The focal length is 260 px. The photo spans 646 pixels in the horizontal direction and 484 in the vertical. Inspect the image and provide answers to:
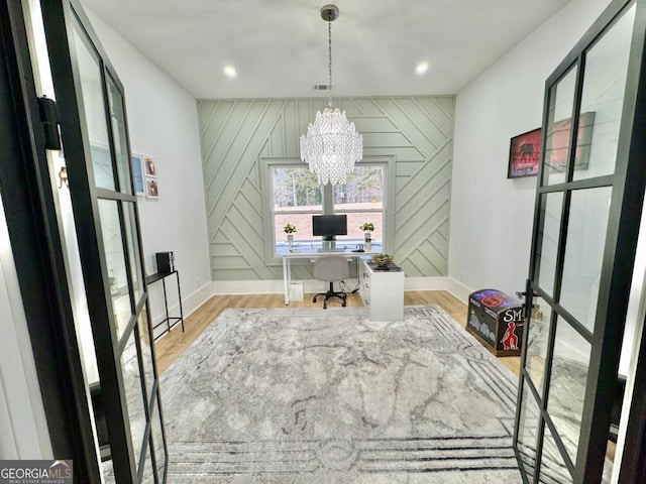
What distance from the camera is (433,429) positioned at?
1.69 metres

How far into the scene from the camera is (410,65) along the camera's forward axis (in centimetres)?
307

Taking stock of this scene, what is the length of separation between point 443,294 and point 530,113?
104 inches

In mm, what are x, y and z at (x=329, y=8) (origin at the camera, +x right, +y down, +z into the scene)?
(54, -1924, 2137)

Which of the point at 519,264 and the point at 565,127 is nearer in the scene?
the point at 565,127

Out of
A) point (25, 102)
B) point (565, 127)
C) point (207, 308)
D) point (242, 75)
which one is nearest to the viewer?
point (25, 102)

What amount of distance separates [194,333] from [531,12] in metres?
4.61

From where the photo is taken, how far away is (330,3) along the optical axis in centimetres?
210

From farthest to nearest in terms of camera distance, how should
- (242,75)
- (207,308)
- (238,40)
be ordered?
(207,308) → (242,75) → (238,40)

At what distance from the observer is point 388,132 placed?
4.08m

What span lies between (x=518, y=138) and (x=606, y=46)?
6.95 feet

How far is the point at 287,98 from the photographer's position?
3.91 metres

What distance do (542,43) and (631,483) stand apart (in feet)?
10.7

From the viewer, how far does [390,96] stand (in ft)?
13.0

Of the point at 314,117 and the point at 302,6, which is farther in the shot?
the point at 314,117

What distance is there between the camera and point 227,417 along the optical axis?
1.81 metres

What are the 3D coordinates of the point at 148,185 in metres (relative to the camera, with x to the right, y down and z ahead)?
(-1.88, -0.61, 2.80)

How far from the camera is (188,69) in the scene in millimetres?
3057

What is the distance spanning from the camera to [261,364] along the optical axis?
94.9 inches

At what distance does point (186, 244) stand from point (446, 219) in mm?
3998

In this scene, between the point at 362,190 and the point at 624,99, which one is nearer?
the point at 624,99

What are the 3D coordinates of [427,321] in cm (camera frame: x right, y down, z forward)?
(129, 98, 321)

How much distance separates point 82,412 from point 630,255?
5.12ft
